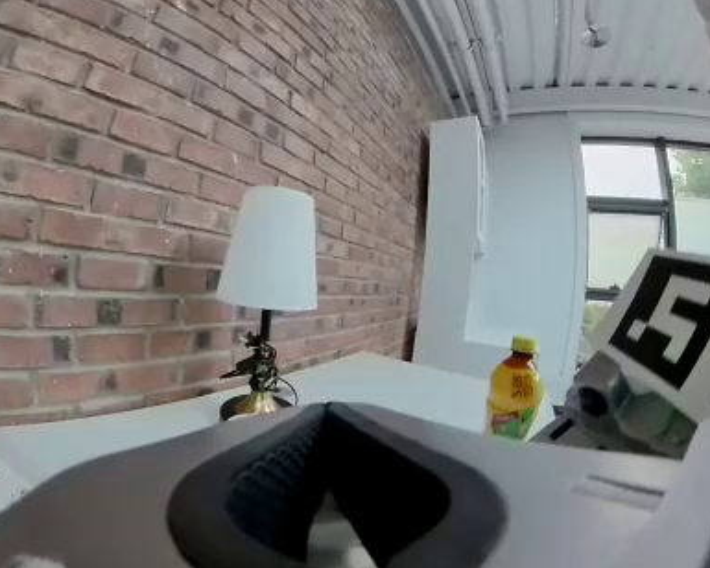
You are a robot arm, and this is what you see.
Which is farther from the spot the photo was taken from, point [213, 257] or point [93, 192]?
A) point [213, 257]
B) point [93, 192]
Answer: A)
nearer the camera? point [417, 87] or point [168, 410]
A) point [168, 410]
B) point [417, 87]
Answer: A)
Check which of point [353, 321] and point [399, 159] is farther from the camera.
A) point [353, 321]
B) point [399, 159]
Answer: B)
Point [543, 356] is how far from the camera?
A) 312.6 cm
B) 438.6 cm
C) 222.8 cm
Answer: C)
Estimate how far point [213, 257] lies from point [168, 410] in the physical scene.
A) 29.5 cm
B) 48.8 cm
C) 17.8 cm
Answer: A)
